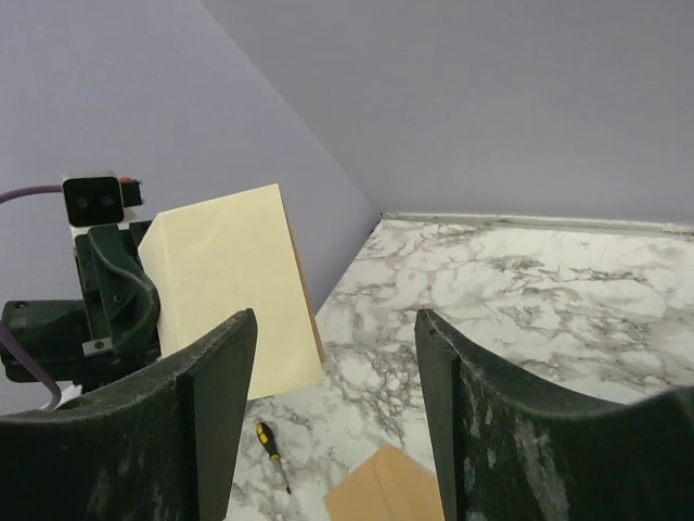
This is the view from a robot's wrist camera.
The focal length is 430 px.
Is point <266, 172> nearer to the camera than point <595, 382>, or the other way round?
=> point <595, 382>
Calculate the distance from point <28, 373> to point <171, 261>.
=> about 242 mm
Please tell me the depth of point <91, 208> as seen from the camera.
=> about 345 mm
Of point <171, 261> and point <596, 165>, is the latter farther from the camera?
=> yes
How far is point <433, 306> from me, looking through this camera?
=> about 763 mm
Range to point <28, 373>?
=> about 356 mm
